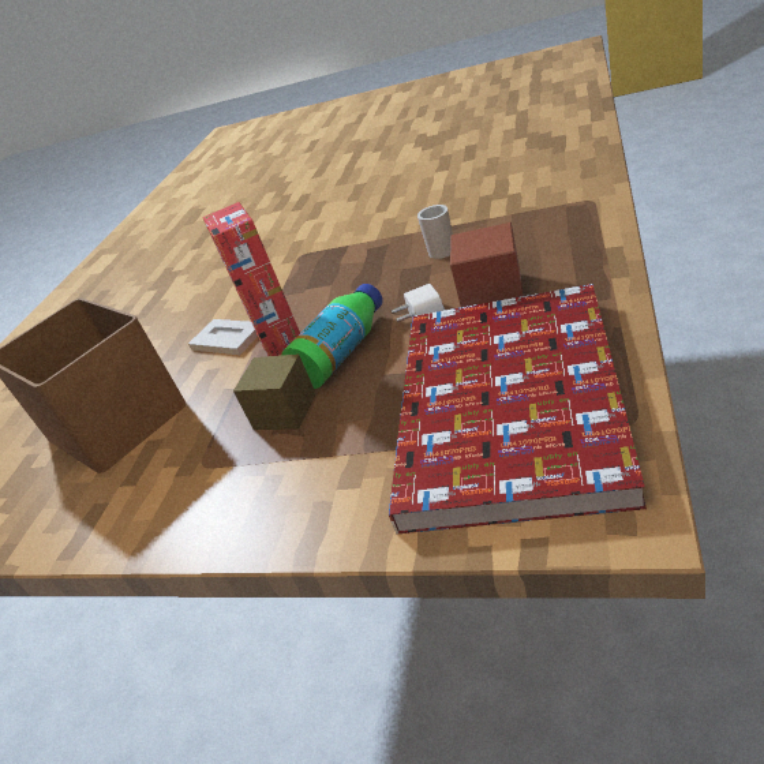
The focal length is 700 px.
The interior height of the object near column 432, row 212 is 4.5 cm.
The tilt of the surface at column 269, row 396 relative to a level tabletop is 88 degrees.
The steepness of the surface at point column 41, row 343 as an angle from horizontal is 90 degrees.
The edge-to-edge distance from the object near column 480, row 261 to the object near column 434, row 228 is 7.1 cm.
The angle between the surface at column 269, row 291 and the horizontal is 90 degrees.
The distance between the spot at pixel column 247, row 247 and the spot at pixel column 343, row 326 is 11.4 cm.
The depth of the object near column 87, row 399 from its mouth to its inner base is 10.4 cm.
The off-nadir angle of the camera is 54 degrees.
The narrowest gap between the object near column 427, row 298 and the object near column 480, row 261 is 1.7 cm.
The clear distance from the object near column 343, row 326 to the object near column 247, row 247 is 0.8 cm.
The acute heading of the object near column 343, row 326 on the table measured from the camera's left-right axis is 58 degrees.
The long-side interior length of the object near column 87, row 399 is 11.7 cm.
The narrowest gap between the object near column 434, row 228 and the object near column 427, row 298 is 9.0 cm.
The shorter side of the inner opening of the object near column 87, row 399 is 10.3 cm.
